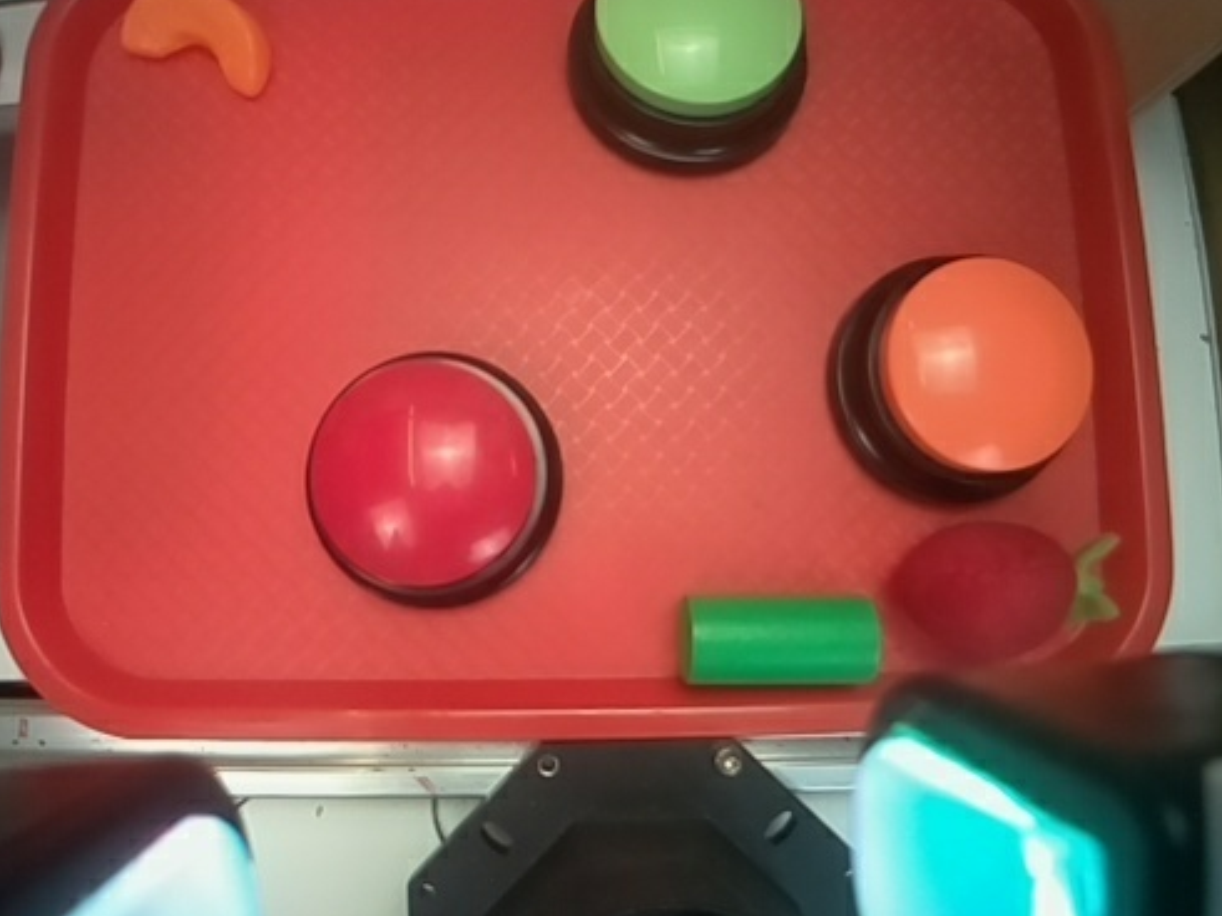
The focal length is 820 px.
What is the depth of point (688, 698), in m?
0.27
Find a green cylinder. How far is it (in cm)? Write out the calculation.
Position in the image: (780, 635)
Opposite edges: (685, 642), (884, 642)
Size in pixels = 884 - 685 = 199 px
Real size ≈ 6.4 cm
Distance from the camera = focal length · real size / size in pixels = 820 · 6.4 / 199 = 26.4 cm
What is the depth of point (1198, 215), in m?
0.31
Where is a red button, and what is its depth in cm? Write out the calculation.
Position in the image: (429, 469)
Opposite edges: (342, 391), (520, 569)
Size in pixels = √((520 - 342)² + (569 - 391)²) = 252 px
Real size ≈ 8.1 cm
Distance from the camera = focal length · real size / size in pixels = 820 · 8.1 / 252 = 26.4 cm
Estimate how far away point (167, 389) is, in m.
0.29
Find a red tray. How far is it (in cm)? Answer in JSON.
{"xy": [262, 227], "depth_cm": 29.2}
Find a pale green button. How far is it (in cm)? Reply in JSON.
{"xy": [695, 21], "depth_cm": 26.4}
